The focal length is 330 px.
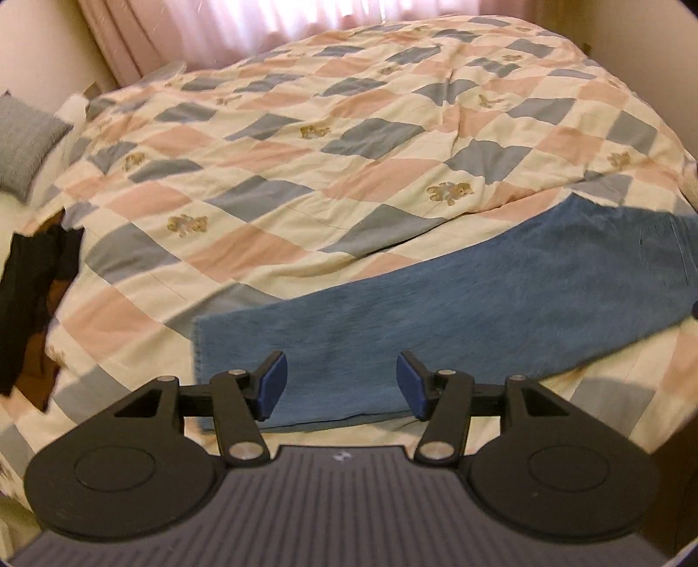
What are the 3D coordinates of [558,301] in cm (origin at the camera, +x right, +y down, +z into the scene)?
(30.0, 3.3, 38.1)

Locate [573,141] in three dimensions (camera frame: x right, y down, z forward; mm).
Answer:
(529, -309, 558)

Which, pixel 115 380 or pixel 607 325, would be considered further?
pixel 115 380

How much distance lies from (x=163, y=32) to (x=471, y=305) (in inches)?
79.29

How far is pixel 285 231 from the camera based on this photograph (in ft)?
1.81

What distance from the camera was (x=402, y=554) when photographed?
35mm

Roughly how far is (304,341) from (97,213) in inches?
21.63

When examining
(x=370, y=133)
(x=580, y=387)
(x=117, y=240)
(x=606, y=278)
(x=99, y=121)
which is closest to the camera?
(x=580, y=387)

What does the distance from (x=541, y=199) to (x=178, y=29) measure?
6.317 ft

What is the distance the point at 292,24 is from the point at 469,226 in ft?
5.56

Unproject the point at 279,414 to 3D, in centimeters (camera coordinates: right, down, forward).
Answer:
(-8.0, 17.5, 38.5)

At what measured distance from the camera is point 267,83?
2.840ft

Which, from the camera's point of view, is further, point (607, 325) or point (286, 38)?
point (286, 38)

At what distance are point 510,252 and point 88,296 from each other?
0.72 metres

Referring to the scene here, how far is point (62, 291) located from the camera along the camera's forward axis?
46.8cm

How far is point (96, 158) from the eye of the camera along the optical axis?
727 mm

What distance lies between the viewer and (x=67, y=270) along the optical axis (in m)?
0.49

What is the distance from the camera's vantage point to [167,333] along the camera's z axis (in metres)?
0.45

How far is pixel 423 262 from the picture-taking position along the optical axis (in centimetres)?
45.3

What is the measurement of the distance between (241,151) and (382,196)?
371 mm

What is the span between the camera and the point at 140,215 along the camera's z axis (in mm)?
549

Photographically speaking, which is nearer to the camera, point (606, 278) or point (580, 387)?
point (580, 387)

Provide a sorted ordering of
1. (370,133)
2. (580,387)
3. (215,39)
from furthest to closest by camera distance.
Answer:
(215,39) → (370,133) → (580,387)
